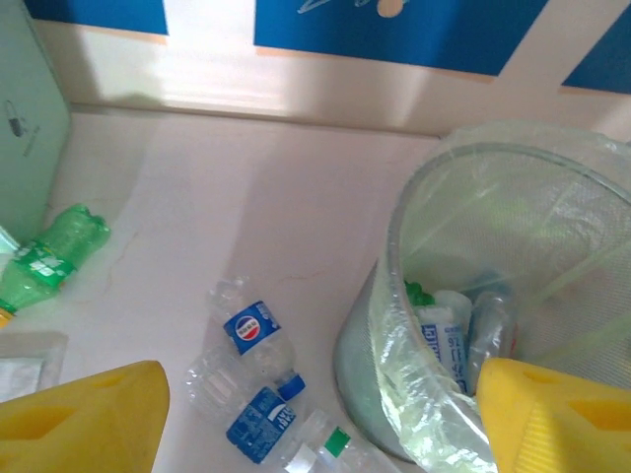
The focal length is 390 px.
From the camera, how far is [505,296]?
1.517ft

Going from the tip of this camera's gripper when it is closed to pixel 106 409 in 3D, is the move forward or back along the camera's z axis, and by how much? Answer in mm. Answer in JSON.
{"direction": "back", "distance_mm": 24}

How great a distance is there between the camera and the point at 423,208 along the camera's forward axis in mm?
349

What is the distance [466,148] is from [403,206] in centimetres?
9.2

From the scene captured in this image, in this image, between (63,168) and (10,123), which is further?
(63,168)

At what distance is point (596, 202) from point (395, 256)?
0.220m

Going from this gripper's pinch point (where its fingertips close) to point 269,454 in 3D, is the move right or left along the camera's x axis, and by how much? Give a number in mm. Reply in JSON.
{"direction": "left", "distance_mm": 48}

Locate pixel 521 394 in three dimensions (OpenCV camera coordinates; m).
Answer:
(0.040, 0.031, 0.075)

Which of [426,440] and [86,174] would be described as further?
[86,174]

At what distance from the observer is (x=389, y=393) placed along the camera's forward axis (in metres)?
0.241

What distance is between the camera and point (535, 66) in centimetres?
64.9

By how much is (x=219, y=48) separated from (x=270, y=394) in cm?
49.9

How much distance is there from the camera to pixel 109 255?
51.1 centimetres

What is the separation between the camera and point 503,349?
441 millimetres

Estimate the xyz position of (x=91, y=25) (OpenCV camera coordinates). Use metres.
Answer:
(-0.319, -0.299, 0.545)

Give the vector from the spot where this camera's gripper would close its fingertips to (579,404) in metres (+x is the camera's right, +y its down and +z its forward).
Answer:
(0.046, -0.005, -0.025)

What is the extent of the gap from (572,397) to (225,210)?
545 mm

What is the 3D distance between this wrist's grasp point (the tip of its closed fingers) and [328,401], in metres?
0.406

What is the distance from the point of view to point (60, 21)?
538 millimetres

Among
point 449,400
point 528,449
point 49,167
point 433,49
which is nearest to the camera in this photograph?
point 528,449

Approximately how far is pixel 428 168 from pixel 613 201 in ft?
0.569

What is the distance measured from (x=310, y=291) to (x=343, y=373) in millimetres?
135

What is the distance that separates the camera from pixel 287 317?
51.1cm

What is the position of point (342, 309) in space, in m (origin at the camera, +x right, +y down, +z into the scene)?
(0.036, 0.101, 0.530)

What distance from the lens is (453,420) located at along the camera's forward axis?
204mm

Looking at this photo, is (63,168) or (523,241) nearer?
(523,241)

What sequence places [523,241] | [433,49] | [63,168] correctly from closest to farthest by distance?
[523,241] < [63,168] < [433,49]
